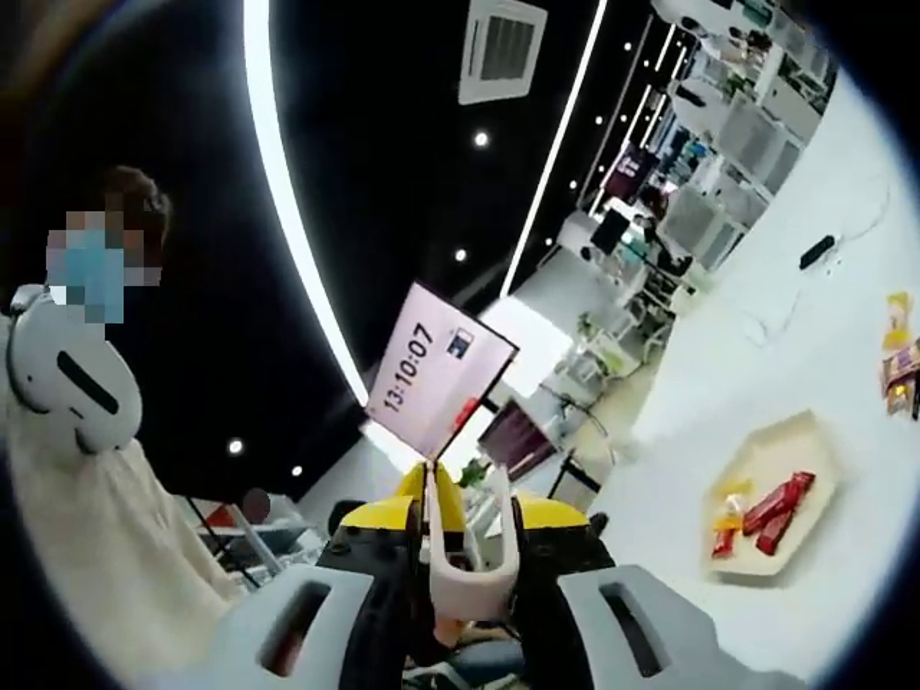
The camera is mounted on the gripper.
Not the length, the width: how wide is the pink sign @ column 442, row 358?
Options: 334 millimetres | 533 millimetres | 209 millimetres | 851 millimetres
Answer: 334 millimetres
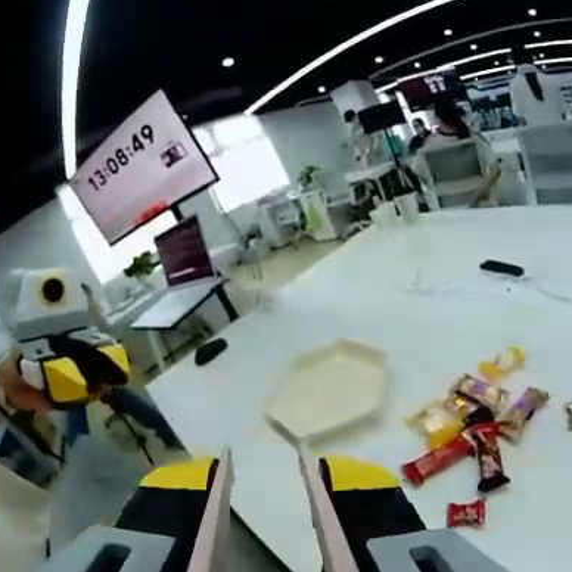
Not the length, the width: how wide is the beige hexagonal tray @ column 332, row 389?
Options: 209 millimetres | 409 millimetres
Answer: 209 millimetres
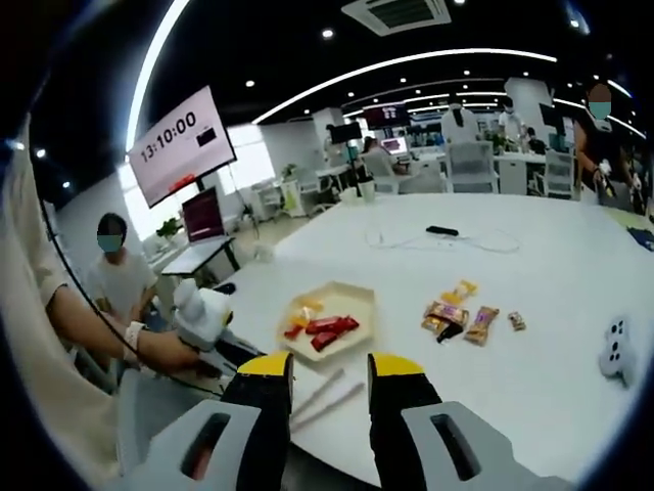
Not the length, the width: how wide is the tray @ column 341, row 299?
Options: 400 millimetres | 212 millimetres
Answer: 212 millimetres
